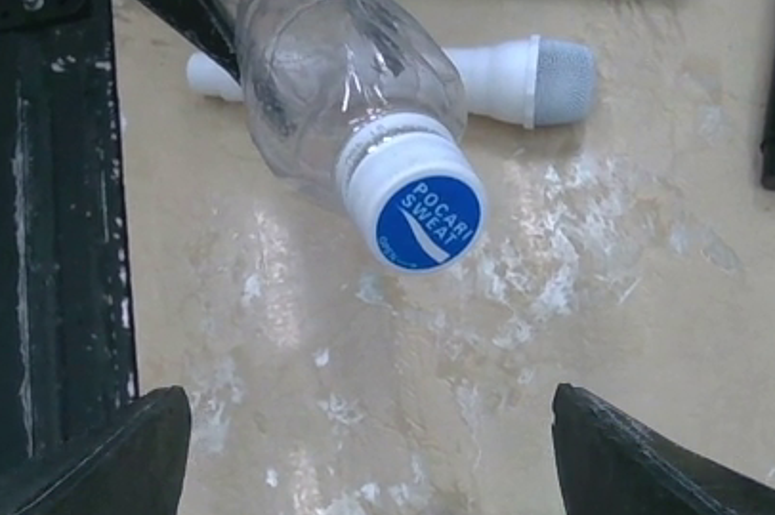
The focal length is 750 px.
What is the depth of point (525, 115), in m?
0.401
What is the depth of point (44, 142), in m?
0.469
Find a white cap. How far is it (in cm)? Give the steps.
Position in the image: (409, 187)
Opposite edges: (368, 124), (455, 261)
Size in the image = sqrt((455 - 368)**2 + (261 - 124)**2) = 162 px
Actual size ~ 3.8 cm
Depth = focal length * actual size / size in the image = 750 * 3.8 / 162 = 17.6 cm
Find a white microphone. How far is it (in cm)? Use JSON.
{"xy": [533, 82], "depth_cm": 38.9}
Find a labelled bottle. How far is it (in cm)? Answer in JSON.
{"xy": [354, 94], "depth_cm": 18.2}
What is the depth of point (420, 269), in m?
0.176
